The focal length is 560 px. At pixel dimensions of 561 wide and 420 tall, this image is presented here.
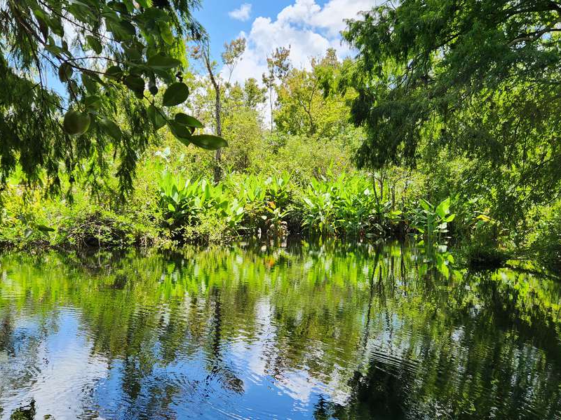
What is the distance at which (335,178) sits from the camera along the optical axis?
22.7 metres

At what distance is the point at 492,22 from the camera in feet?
30.6

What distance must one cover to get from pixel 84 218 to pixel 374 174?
413 inches

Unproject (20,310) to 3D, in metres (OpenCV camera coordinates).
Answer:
(-3.06, 1.18, 6.38)

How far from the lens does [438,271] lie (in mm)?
11116

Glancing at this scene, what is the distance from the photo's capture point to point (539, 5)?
30.7 feet

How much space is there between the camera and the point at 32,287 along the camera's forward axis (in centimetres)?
784

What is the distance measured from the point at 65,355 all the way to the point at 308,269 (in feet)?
21.5

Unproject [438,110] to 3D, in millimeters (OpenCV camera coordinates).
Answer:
(2405, -1514, 8621)

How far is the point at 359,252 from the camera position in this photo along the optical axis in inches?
580

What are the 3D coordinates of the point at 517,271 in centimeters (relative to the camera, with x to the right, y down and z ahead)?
(492, 128, 1184)

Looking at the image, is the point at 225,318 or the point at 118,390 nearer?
the point at 118,390

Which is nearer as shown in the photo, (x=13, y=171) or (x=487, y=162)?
(x=13, y=171)

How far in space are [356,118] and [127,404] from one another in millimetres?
7986

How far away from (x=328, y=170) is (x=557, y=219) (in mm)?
11274

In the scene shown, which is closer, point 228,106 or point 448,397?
point 448,397

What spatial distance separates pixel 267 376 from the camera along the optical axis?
4.55 m

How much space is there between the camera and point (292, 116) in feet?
121

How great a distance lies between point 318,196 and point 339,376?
1526 cm

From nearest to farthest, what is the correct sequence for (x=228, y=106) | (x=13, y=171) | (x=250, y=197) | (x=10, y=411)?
1. (x=13, y=171)
2. (x=10, y=411)
3. (x=250, y=197)
4. (x=228, y=106)

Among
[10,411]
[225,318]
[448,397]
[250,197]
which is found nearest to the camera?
[10,411]

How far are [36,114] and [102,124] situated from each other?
1.82 m

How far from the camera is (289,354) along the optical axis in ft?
16.9
